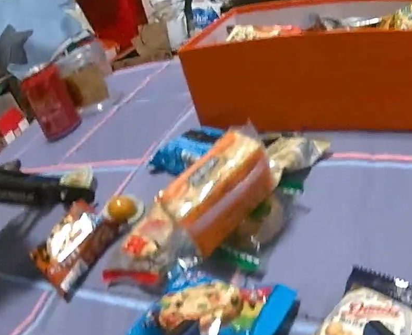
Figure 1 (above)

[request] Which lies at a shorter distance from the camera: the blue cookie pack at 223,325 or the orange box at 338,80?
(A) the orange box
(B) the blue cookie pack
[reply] B
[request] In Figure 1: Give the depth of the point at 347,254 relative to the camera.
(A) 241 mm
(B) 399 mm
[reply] A
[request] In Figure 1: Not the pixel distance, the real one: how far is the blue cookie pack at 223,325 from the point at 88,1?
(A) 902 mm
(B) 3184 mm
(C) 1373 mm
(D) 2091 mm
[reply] D
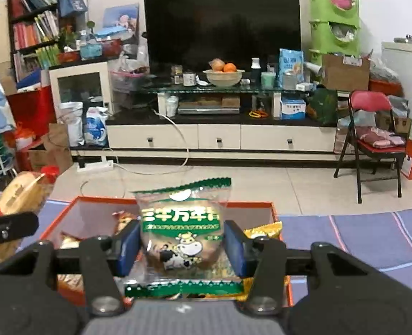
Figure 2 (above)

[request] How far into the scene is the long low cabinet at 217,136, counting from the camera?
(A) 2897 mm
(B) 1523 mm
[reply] B
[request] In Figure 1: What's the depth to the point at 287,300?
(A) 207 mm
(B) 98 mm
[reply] A
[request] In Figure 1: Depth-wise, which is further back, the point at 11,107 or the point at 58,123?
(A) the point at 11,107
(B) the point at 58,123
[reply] A
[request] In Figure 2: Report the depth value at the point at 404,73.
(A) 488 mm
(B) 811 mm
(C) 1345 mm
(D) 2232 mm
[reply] C
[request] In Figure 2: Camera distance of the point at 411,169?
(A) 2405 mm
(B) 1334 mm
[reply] B
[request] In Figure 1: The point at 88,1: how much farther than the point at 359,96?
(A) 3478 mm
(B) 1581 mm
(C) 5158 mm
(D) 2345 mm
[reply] B
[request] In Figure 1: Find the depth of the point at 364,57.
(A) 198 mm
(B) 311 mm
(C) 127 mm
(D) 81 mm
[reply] B
